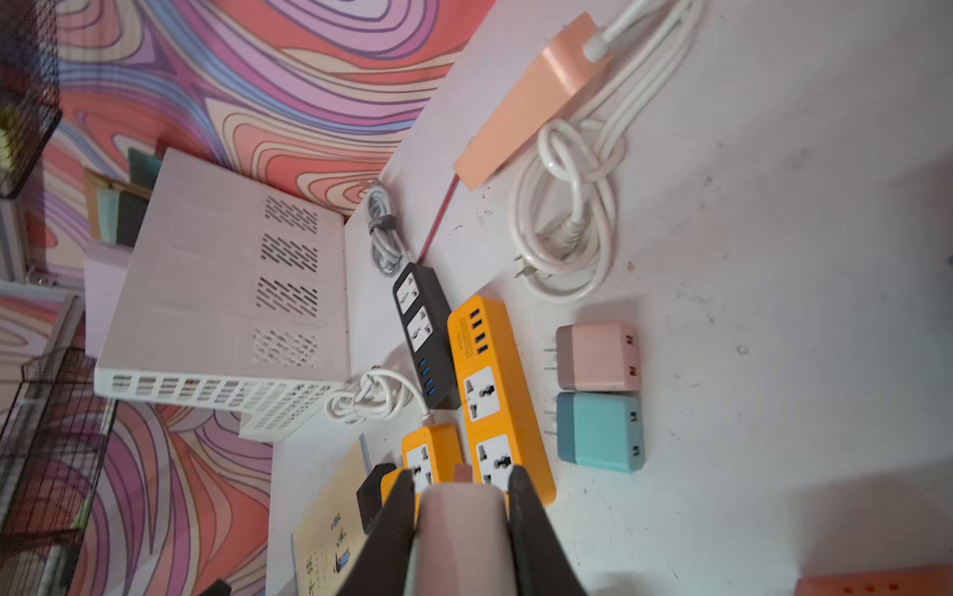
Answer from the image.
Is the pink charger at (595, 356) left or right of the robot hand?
right

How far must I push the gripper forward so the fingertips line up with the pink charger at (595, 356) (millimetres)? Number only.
119

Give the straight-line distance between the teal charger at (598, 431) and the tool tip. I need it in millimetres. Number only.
145

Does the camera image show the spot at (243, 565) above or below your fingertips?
below

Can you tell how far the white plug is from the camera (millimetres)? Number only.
71

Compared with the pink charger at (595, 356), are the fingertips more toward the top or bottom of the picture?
bottom

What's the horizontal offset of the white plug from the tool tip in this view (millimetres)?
1 to the left

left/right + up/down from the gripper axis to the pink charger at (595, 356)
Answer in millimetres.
86 to the right, 43 down

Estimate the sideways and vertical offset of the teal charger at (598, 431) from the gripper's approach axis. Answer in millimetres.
84 to the right, 76 down

